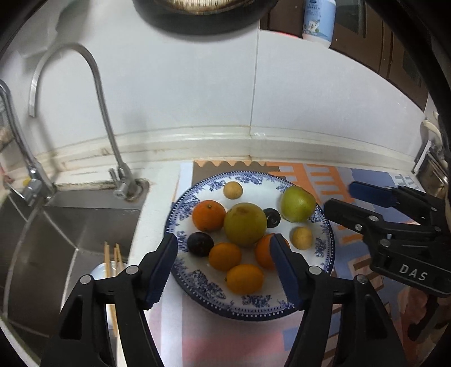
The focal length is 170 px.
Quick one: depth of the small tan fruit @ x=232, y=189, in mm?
244mm.
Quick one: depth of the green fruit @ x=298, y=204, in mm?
200mm.
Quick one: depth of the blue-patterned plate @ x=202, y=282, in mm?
159mm.
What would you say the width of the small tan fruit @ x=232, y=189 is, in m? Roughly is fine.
0.03m.
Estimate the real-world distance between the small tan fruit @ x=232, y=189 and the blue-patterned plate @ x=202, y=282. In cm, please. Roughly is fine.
13cm.
